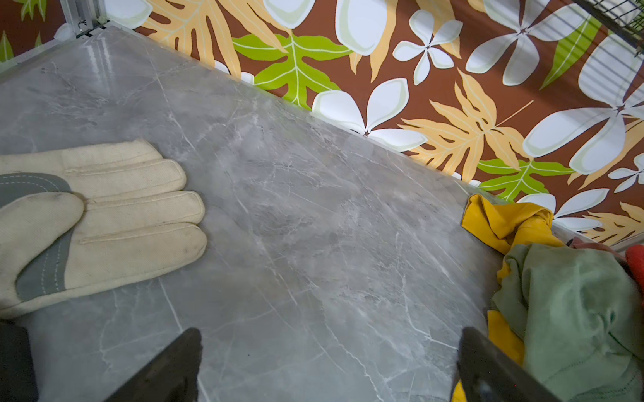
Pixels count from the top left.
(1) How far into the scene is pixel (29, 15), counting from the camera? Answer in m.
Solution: Its depth is about 0.342 metres.
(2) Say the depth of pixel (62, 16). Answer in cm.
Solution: I'd say 38.4 centimetres.
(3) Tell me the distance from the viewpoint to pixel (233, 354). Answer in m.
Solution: Depth: 0.216 metres.
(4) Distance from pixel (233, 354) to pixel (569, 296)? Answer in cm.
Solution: Roughly 35.3 centimetres.
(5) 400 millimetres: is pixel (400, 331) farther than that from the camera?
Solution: nope
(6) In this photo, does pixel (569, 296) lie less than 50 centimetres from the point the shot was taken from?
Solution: yep
